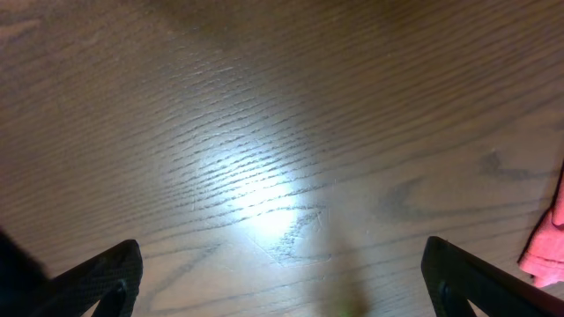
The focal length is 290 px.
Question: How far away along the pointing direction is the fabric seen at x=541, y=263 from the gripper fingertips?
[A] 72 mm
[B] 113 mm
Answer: B

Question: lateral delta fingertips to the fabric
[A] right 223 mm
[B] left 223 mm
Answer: A

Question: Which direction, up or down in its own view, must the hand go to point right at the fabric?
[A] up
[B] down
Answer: B

